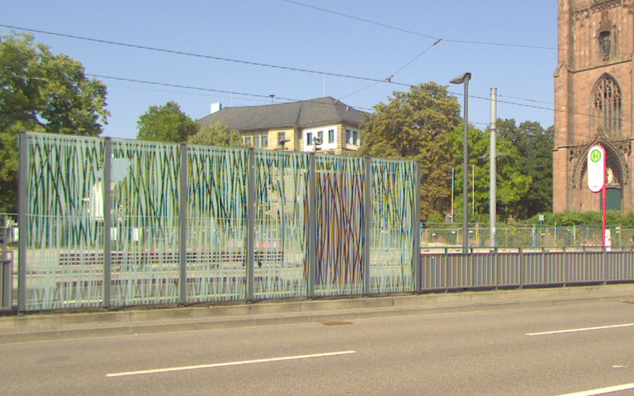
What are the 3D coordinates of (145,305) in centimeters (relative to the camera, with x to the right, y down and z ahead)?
(-277, 169, 1010)

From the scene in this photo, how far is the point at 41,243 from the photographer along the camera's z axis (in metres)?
9.52

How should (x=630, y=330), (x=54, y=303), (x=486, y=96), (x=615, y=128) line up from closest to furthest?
(x=630, y=330) → (x=54, y=303) → (x=486, y=96) → (x=615, y=128)

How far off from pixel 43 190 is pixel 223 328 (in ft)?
11.2

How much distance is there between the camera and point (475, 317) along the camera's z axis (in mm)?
10477

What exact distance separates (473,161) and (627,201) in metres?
17.7

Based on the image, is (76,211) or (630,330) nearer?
(630,330)

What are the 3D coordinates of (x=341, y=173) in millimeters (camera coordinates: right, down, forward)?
(488, -471, 12071)

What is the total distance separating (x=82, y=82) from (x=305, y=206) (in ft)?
199

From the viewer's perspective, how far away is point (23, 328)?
29.1ft

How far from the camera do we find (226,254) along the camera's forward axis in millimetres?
10914

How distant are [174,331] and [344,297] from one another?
3.54 meters

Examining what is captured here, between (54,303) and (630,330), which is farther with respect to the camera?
(54,303)

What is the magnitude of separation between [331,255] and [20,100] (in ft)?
180

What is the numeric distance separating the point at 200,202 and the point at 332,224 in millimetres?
2609

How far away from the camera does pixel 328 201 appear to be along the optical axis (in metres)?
11.8

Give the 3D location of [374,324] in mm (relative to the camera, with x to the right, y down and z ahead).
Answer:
(922, 1936, 9639)

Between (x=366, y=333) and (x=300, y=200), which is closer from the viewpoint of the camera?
(x=366, y=333)

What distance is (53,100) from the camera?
64.4 metres

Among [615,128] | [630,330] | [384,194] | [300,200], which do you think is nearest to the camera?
[630,330]

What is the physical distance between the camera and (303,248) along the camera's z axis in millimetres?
11594

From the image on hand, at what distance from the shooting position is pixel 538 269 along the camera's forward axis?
46.5 ft

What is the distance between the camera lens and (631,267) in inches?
611
